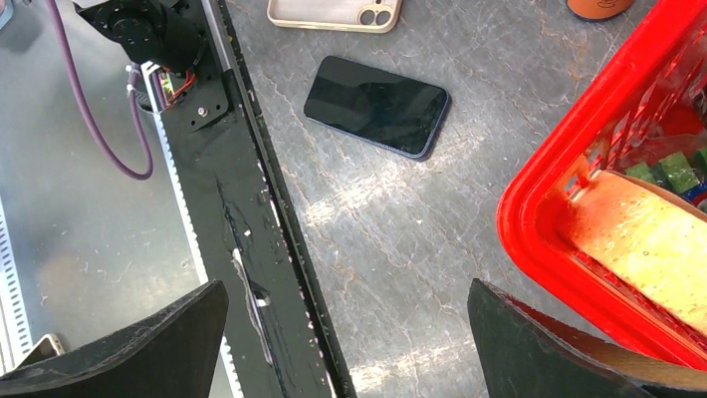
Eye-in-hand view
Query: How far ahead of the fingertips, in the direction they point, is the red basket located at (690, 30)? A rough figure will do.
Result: 6 centimetres
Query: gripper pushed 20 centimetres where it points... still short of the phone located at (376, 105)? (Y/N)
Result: Y
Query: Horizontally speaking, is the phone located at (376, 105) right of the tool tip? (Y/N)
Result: Y
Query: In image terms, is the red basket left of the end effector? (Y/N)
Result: N
